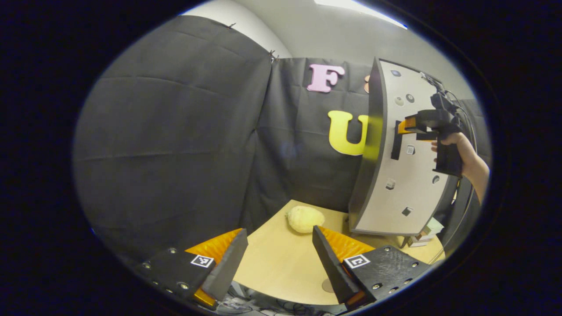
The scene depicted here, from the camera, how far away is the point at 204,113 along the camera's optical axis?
65.6cm

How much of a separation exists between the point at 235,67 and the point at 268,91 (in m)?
0.363

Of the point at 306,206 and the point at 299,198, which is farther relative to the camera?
the point at 299,198

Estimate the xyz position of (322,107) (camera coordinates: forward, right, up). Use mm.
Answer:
(910, 300, 435)

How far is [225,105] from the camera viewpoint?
2.485 feet

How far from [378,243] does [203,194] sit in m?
1.022

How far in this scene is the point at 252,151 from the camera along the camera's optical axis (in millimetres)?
985

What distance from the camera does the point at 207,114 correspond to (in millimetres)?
674

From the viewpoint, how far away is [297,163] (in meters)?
0.957

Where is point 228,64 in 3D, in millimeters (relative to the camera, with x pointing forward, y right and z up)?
(692, -350, 742)

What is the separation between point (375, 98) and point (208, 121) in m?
0.858

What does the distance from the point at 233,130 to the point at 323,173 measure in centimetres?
66.8

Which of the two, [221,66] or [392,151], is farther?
[221,66]

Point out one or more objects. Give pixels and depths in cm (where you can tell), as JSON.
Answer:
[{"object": "round brown coaster", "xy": [326, 285]}, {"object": "wooden table", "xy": [276, 267]}, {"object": "handle", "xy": [396, 140], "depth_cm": 31.7}, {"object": "tall grey cabinet", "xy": [408, 184]}]

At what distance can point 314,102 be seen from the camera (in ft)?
3.052

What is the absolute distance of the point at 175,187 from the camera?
564 millimetres

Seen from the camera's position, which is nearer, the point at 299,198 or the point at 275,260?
the point at 275,260

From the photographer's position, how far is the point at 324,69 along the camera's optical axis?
2.970 feet
